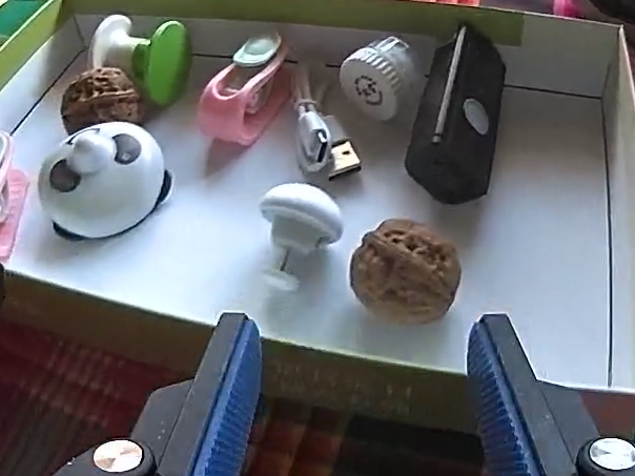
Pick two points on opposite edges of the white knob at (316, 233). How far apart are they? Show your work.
True size ≈ 2.1 cm
Endpoints: (271, 238), (343, 231)
Size in the image = sqrt((343 - 271)^2 + (238 - 231)^2) = 72 px
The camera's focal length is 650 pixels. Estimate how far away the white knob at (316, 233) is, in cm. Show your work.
Distance from the camera = focal length * true size / size in the image = 650 * 2.1 / 72 = 19.0 cm
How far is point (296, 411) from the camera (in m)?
0.163
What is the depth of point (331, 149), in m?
0.220
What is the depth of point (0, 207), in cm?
20.1
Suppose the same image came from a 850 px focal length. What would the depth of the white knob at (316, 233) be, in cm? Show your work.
Distance from the camera = focal length * true size / size in the image = 850 * 2.1 / 72 = 24.8 cm
